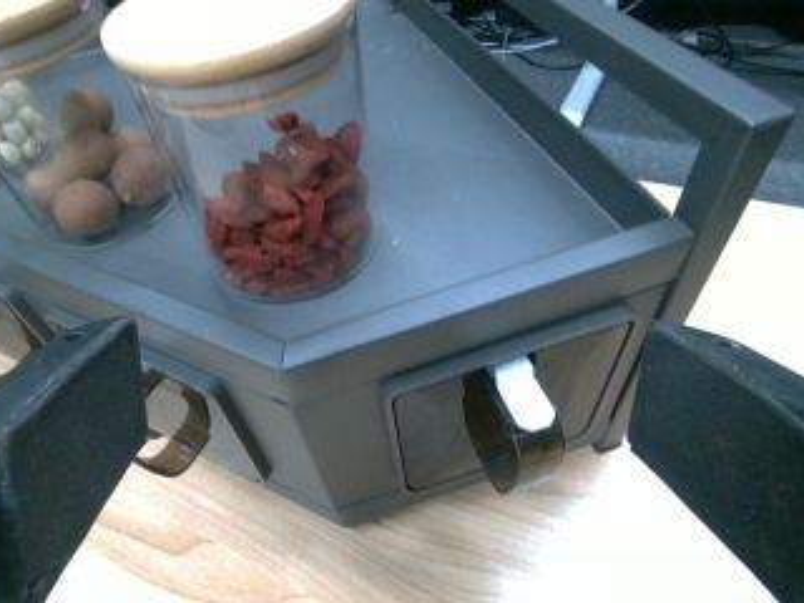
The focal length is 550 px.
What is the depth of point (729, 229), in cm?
15.4
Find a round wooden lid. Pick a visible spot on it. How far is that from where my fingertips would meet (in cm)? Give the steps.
Where the fingertips would meet: pixel (381, 343), depth ≈ 11.2 cm
Round wooden lid: pixel (177, 43), depth ≈ 12.5 cm
Ahead = object depth - fingertip depth = 12.5 - 11.2 = 1.3 cm
Right of the fingertips ≈ -4.6 cm
Down from the fingertips ≈ -6.8 cm
Straight-line distance = √(ahead² + right² + down²) = √(1.3² + (-4.6)² + (-6.8)²) = 8.3 cm
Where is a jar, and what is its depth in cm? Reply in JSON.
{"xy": [247, 89], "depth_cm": 12.6}
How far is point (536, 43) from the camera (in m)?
1.750
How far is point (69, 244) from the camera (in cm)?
21.7
